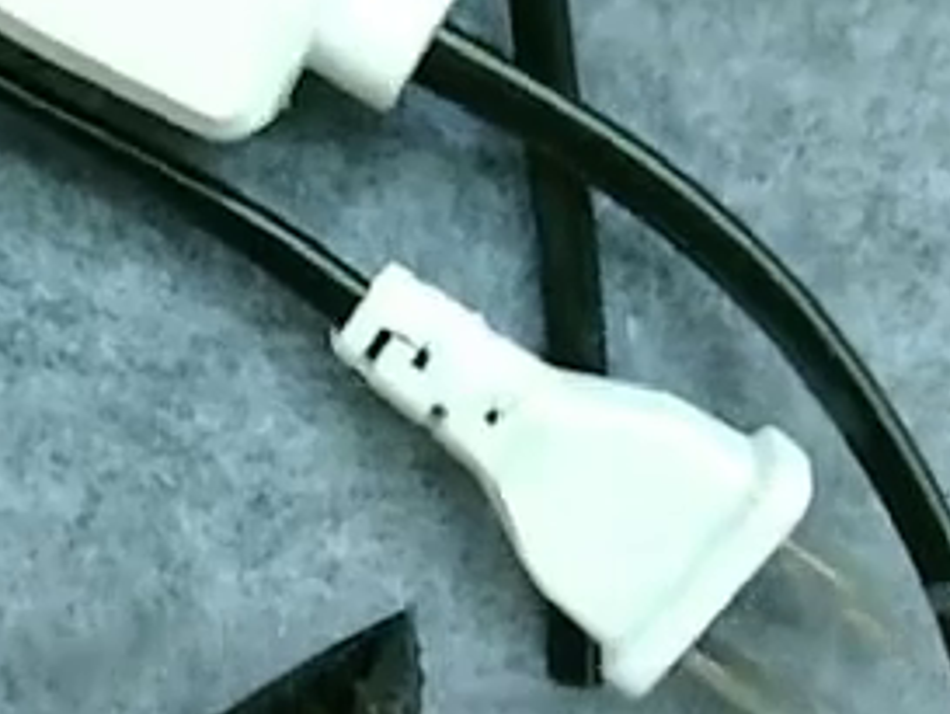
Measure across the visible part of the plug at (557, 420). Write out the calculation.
True size ≈ 3.8 cm
Edges: (406, 269), (733, 596)
Size in the image = sqrt((733 - 406)^2 + (596 - 269)^2) = 462 px
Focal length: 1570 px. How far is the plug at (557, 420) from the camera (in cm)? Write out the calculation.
Distance from the camera = focal length * true size / size in the image = 1570 * 3.8 / 462 = 12.9 cm
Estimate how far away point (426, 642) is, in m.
0.145
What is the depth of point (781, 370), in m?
0.136
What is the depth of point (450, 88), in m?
0.123
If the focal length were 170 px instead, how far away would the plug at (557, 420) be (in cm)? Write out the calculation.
Distance from the camera = focal length * true size / size in the image = 170 * 3.8 / 462 = 1.4 cm
